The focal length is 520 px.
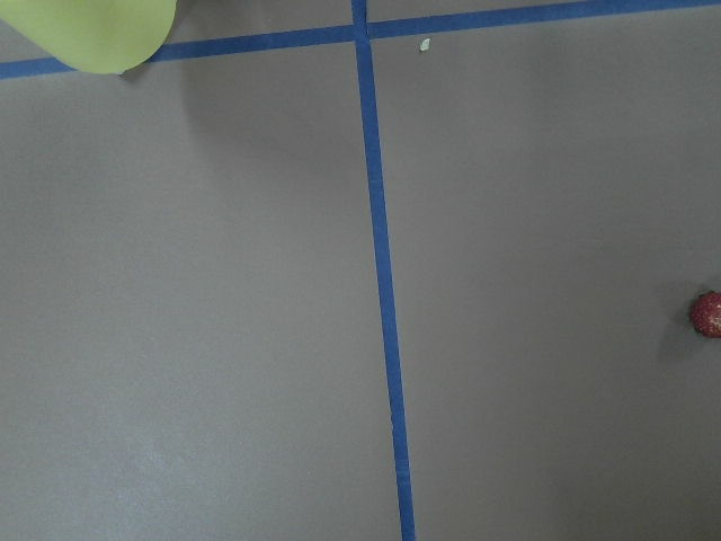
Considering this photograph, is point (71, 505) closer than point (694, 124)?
No

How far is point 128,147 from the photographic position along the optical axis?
1.121 ft

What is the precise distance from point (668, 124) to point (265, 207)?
0.879ft

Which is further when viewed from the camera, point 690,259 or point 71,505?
point 71,505

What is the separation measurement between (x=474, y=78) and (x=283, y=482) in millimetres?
307

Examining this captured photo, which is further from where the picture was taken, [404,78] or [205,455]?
[205,455]

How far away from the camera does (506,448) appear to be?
373 mm

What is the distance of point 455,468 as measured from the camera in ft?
1.234

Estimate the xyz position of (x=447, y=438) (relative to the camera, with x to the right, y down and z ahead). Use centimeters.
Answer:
(6.2, 11.8, 37.3)

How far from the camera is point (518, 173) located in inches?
13.52

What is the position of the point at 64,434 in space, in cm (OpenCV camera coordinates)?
(-21.2, 11.5, 37.3)

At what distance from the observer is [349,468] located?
1.235ft

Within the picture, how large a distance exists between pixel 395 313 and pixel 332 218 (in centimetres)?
7.8

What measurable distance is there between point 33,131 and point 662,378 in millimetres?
456

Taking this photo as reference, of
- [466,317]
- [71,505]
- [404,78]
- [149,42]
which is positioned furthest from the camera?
[71,505]

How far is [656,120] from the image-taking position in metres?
0.338

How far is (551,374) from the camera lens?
1.196ft

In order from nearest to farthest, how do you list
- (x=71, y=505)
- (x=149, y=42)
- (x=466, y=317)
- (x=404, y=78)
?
(x=149, y=42) < (x=404, y=78) < (x=466, y=317) < (x=71, y=505)

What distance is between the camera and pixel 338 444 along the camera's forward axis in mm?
374

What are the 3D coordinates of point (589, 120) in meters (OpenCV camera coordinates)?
(0.148, -0.099, 0.338)

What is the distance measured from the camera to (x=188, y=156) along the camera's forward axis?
343mm

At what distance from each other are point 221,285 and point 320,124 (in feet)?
0.414

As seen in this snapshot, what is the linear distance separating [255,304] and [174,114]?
0.135 metres
